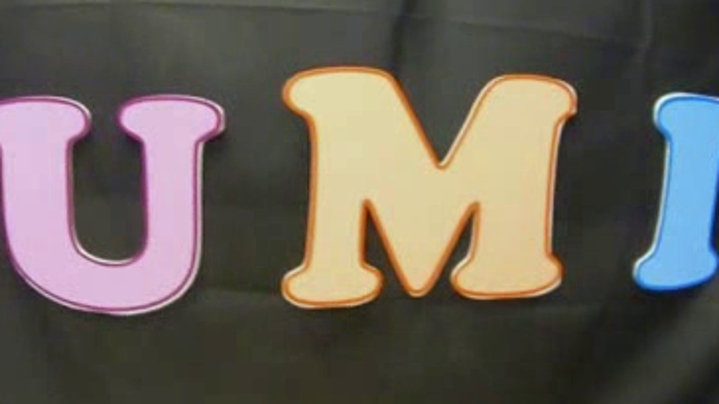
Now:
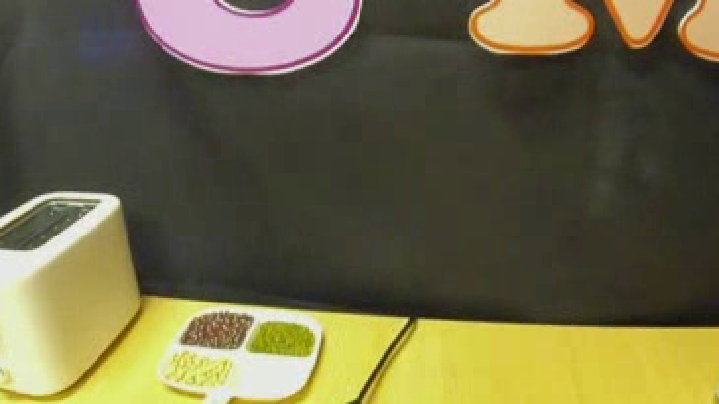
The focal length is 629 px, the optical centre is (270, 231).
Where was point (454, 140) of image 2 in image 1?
[267, 366]
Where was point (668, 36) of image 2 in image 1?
[443, 284]
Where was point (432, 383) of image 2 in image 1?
out of view
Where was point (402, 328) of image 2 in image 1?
out of view
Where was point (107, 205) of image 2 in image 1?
out of view
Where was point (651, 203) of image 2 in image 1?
out of view
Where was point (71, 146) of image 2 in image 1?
out of view
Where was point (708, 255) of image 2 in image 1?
out of view
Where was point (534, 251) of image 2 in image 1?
out of view
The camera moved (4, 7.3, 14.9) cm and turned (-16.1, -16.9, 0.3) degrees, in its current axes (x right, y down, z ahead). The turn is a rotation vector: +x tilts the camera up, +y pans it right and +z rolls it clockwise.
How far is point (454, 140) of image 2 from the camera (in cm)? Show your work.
Match in image 1: (267, 366)
Lens distortion: too large to triangulate
Estimated depth ~ 58.3 cm
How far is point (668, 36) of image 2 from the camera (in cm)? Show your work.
Match in image 1: (443, 284)
Lens distortion: too large to triangulate
Estimated depth ~ 46.9 cm
